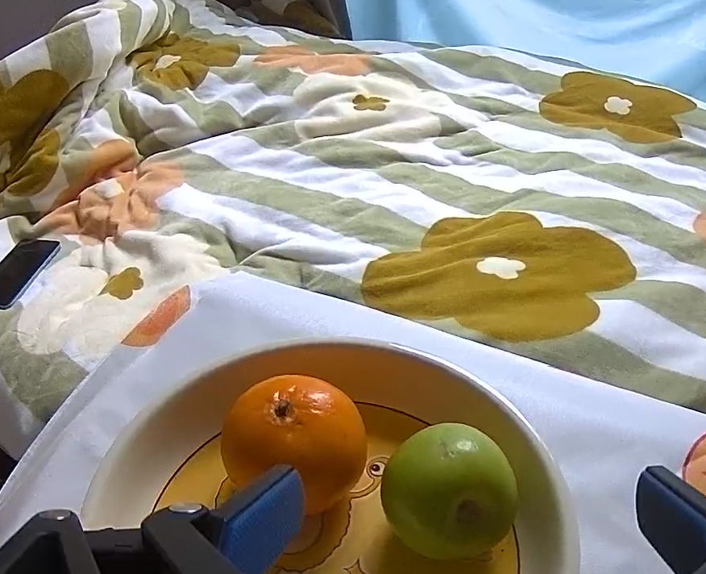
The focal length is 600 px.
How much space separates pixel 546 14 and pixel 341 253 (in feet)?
3.30

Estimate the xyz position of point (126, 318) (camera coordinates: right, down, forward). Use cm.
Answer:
(-25.6, 3.0, 64.4)

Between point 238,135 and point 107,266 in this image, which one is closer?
point 107,266

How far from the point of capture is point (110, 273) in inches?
28.65

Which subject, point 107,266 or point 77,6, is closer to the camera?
point 107,266

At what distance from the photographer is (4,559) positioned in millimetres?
74

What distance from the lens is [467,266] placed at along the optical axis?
0.66 meters

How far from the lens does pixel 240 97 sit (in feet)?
3.40

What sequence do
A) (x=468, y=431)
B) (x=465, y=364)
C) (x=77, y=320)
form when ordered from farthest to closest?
(x=77, y=320), (x=465, y=364), (x=468, y=431)

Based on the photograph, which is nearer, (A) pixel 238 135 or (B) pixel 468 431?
(B) pixel 468 431

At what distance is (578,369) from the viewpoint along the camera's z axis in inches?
20.53

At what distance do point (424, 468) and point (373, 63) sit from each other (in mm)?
1012

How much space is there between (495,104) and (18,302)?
0.82 m

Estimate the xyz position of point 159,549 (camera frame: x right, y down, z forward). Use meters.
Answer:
(-0.030, 0.038, 0.080)

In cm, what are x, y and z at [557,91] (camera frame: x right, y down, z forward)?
(36.8, -37.3, 103.9)

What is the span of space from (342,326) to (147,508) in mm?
158

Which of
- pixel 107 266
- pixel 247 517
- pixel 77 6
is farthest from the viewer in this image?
pixel 77 6

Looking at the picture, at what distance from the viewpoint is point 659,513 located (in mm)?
105

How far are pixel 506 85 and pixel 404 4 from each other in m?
0.58

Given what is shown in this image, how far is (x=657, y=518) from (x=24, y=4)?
54.50 inches

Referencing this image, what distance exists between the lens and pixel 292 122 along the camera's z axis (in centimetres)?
97.1

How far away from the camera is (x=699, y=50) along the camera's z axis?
120.3 cm

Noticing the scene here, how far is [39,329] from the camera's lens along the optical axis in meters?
0.63
